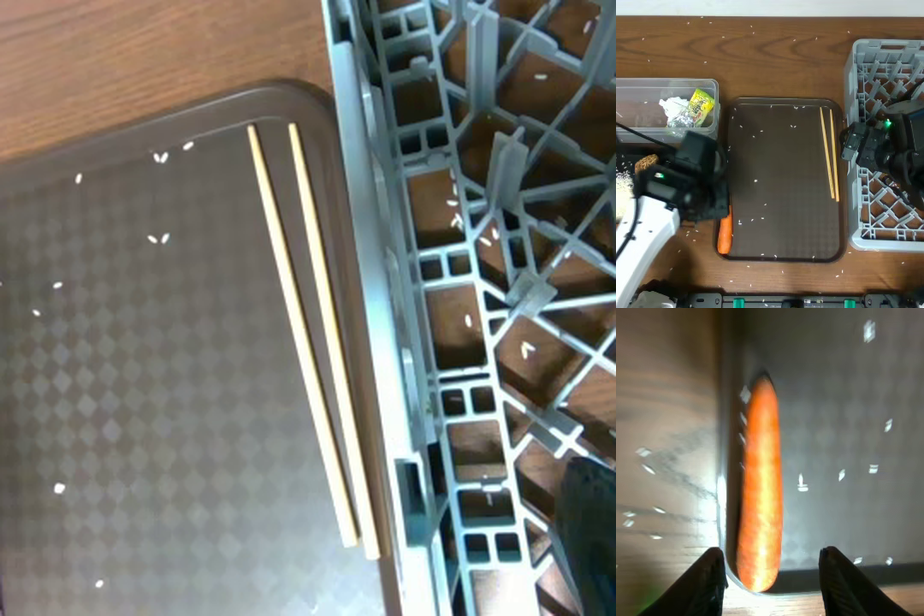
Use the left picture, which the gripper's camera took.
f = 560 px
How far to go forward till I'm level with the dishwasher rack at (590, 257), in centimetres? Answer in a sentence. The gripper's remaining advance to be level with the dishwasher rack at (590, 257) is 16.5 centimetres.
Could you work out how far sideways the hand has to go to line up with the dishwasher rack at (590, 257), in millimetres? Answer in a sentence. The side-to-side move that centers the gripper on the dishwasher rack at (590, 257) is 141 millimetres right.
